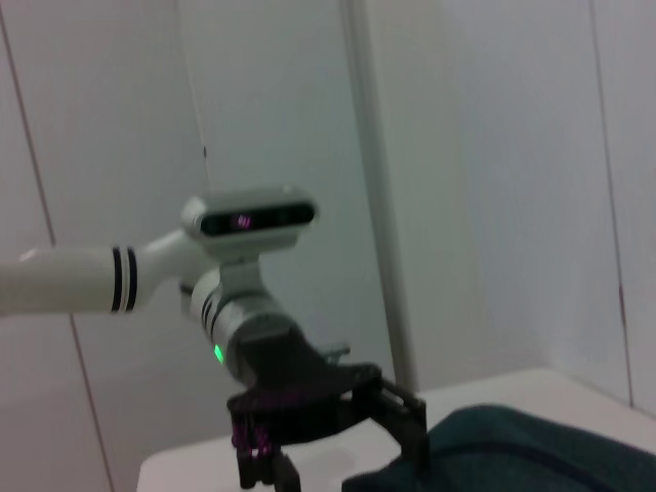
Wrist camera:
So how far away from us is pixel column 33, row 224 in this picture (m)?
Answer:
It's 1.236 meters away.
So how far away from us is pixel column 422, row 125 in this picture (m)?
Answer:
It's 1.115 meters away.
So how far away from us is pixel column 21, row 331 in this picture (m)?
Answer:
It's 1.356 meters away.
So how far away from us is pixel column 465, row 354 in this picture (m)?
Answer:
It's 1.132 meters away.
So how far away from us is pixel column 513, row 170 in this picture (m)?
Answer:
It's 0.863 meters away.
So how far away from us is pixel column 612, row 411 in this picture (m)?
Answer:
It's 0.734 meters away.
